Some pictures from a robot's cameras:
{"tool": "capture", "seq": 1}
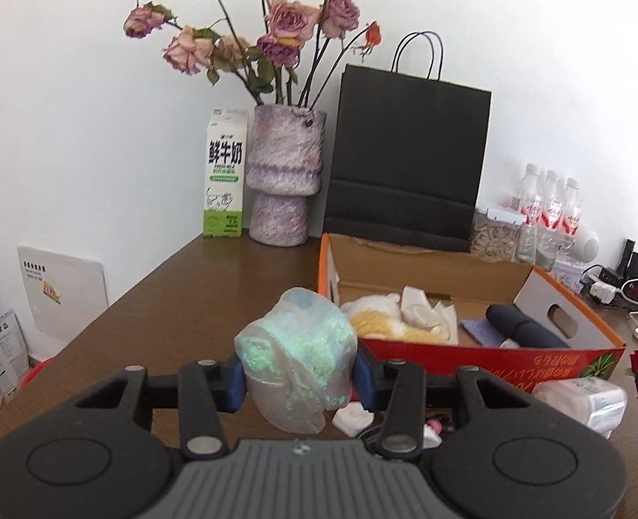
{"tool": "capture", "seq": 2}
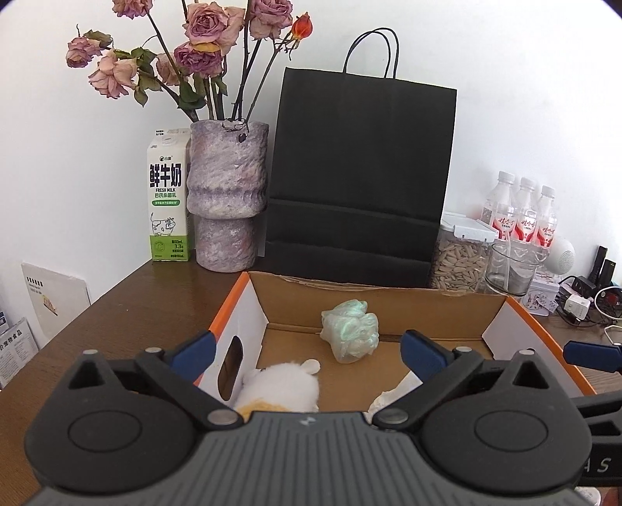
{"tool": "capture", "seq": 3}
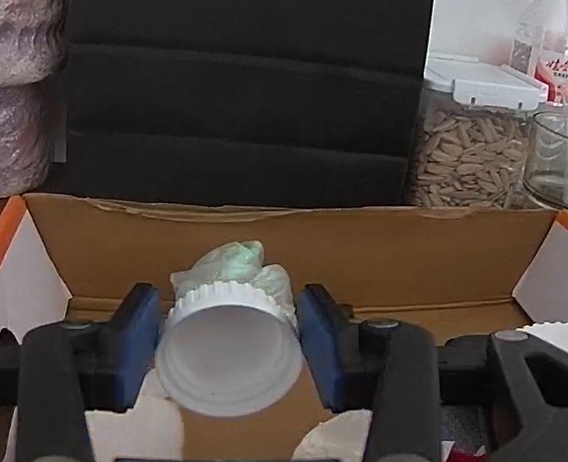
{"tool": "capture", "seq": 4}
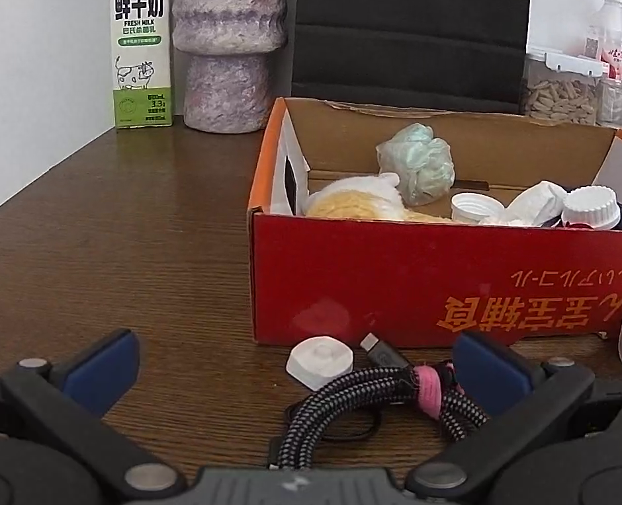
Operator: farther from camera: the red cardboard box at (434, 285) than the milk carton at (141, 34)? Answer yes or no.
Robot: no
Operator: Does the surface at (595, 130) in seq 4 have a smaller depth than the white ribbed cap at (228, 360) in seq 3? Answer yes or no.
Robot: no
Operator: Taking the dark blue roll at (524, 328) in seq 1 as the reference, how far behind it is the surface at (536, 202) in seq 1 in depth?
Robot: approximately 26.3 cm
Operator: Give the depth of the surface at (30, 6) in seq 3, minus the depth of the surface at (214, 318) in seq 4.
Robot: 11.7 cm
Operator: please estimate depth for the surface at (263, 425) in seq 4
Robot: approximately 19.4 cm
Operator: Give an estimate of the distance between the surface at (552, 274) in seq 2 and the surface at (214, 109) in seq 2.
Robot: approximately 72.7 cm
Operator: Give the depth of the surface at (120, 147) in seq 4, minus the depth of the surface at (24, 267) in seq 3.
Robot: 23.2 cm
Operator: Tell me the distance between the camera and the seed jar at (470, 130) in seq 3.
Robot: approximately 44.4 cm
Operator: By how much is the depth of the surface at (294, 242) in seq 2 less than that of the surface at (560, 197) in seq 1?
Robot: 14.3 cm
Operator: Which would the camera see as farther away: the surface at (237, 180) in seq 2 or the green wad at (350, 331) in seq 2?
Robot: the surface at (237, 180) in seq 2
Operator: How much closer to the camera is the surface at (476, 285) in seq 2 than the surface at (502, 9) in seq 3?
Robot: 7.6 cm
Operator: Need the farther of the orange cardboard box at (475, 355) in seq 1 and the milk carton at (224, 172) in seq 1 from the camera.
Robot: the milk carton
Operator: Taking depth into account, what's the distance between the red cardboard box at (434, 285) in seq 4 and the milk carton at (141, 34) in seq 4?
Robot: approximately 47.6 cm
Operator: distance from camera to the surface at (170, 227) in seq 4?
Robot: approximately 34.6 cm
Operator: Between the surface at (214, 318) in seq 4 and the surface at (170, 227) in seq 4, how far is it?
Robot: approximately 11.6 cm
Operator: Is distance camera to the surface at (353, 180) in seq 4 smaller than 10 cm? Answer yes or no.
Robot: no
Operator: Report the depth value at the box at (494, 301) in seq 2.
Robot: approximately 31.1 cm
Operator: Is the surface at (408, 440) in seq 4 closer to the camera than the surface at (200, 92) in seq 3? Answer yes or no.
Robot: yes
